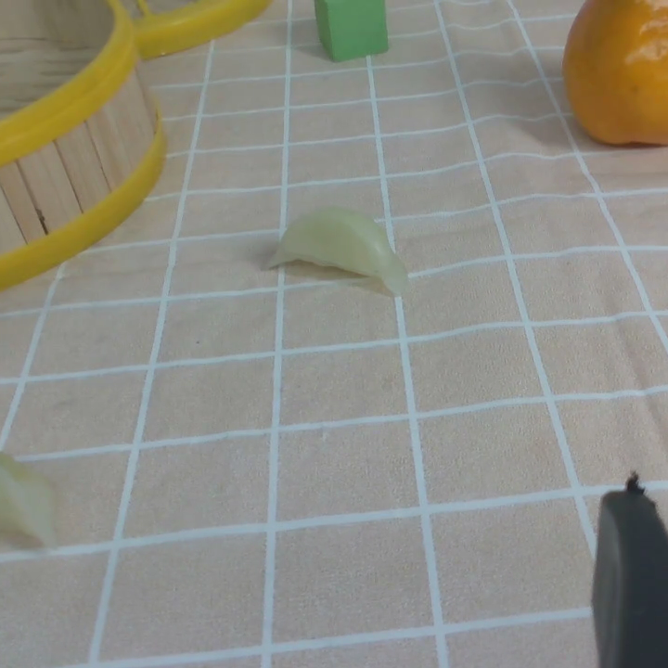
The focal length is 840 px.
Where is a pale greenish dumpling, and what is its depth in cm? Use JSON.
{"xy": [333, 237], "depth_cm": 35.1}
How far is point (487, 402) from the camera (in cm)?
29.8
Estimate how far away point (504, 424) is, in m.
0.290
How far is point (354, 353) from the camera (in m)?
0.322
